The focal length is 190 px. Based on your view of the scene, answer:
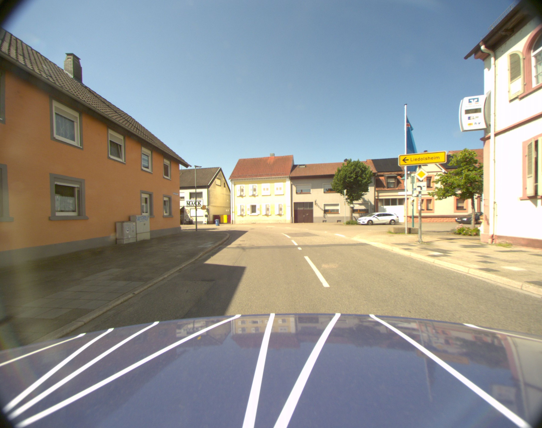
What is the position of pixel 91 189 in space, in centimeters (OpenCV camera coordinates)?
(-769, -104, 842)

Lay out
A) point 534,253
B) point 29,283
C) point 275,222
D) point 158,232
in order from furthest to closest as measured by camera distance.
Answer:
point 275,222 → point 158,232 → point 534,253 → point 29,283

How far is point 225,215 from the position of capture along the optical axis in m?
33.0

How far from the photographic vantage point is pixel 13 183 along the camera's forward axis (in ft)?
19.3

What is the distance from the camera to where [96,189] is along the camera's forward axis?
28.4 ft

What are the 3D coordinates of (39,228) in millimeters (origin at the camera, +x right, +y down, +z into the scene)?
(-7691, 482, 6523)

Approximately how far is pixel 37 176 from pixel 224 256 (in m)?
6.68

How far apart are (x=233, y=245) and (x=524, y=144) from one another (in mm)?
12493

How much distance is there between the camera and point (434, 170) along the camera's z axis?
25505 millimetres

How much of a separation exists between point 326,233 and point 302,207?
47.6ft

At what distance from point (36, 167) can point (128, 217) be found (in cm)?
440

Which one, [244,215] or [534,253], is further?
[244,215]

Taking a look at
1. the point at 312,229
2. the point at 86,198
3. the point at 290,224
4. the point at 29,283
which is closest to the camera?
the point at 29,283

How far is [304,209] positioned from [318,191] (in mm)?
3413

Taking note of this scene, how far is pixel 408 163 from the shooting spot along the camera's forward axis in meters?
8.48

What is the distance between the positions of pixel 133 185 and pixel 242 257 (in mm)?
8021

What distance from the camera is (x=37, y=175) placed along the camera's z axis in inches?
255

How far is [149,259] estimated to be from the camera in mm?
6992

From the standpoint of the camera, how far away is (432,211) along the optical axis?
25573 mm

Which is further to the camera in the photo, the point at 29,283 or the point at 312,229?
the point at 312,229

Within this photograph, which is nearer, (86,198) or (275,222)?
(86,198)

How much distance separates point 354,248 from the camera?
9.16m

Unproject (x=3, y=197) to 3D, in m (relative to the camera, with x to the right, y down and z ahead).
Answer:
(-7.67, -0.48, 5.65)
